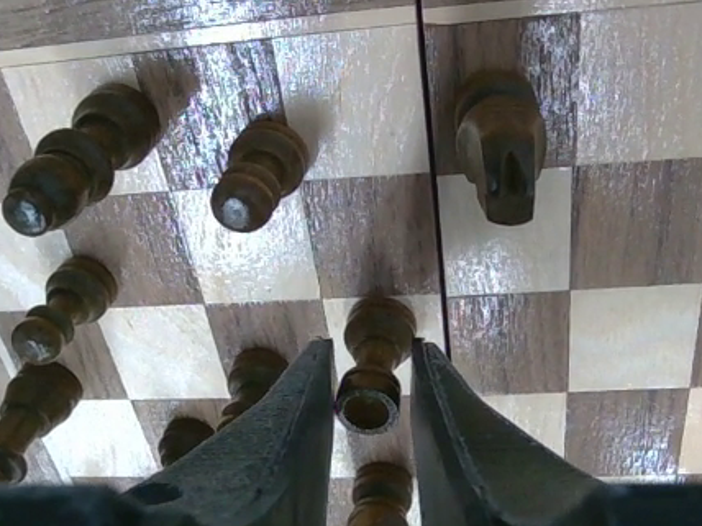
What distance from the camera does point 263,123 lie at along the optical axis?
14.7 centimetres

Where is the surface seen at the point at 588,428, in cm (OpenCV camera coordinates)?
(6.2, 4.3, 18.0)

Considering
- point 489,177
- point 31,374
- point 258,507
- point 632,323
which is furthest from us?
point 31,374

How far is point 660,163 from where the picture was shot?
0.141m

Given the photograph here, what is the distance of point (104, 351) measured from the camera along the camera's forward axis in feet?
0.618

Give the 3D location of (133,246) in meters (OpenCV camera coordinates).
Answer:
(-0.051, -0.004, 0.169)

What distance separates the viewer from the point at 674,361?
6.53 inches

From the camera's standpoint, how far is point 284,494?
0.239ft

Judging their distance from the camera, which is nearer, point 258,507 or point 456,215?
point 258,507

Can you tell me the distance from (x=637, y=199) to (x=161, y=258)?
0.355ft

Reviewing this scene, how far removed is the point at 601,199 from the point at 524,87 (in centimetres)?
3.1

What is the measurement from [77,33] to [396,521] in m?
0.136

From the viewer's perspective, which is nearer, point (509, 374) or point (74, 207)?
point (74, 207)

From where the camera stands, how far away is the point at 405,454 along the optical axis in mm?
193

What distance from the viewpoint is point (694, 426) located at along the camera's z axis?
175 millimetres

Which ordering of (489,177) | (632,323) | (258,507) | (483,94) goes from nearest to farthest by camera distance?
(258,507) → (489,177) → (483,94) → (632,323)

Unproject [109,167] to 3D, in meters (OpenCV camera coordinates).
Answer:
(-0.044, -0.017, 0.132)

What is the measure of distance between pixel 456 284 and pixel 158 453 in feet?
0.312

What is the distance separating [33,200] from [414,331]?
0.289 feet

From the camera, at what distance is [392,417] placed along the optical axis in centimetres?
14.4

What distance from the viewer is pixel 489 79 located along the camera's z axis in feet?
0.442

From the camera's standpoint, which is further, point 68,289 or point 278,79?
point 68,289

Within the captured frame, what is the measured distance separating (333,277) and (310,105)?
4.1 centimetres
